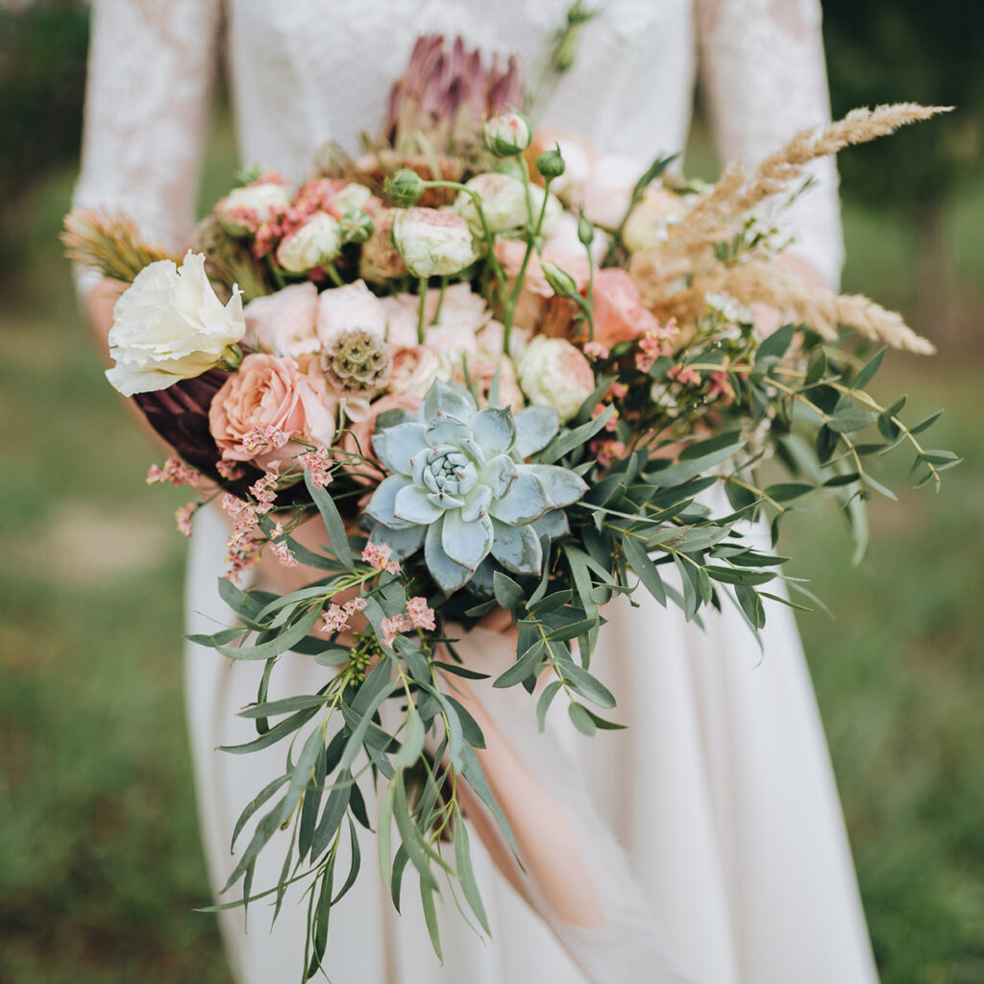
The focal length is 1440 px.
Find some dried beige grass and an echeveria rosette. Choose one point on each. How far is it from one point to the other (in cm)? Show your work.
Dried beige grass: at (765, 280), depth ≈ 82.2 cm
Echeveria rosette: at (468, 486), depth ≈ 70.4 cm
Difference in the image plane ≈ 20.5 cm
Depth difference = 82.2 − 70.4 = 11.8 cm
Total distance = √(difference in the image plane² + depth difference²) = √(20.5² + 11.8²) = 23.7 cm
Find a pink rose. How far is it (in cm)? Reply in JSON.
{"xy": [272, 408], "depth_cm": 72.2}
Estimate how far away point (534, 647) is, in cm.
69.7
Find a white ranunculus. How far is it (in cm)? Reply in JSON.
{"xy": [170, 327], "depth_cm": 72.3}
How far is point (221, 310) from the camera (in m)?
0.725
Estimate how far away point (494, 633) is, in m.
0.812
